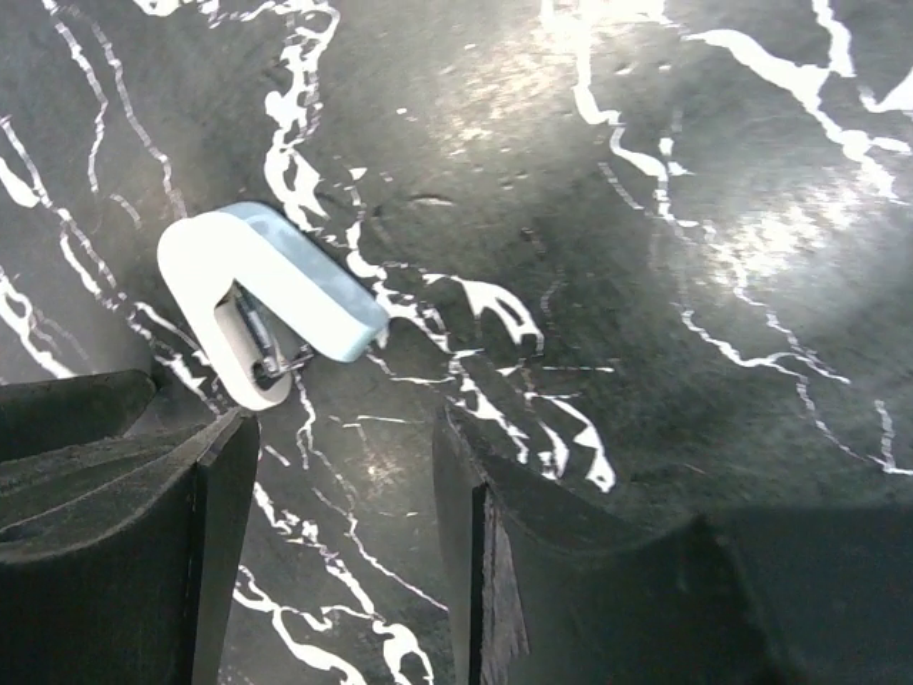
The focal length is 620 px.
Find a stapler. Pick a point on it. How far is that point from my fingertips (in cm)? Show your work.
Where the fingertips would meet: at (340, 422), depth ≈ 14.9 cm
Stapler: at (257, 284), depth ≈ 18.3 cm
Ahead = object depth - fingertip depth = 18.3 - 14.9 = 3.4 cm
Right of the fingertips ≈ -2.6 cm
Down from the fingertips ≈ -3.7 cm
Total distance = √(ahead² + right² + down²) = √(3.4² + (-2.6)² + (-3.7)²) = 5.7 cm
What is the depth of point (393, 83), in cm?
17.3
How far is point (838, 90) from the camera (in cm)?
13.6
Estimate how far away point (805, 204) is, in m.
0.146
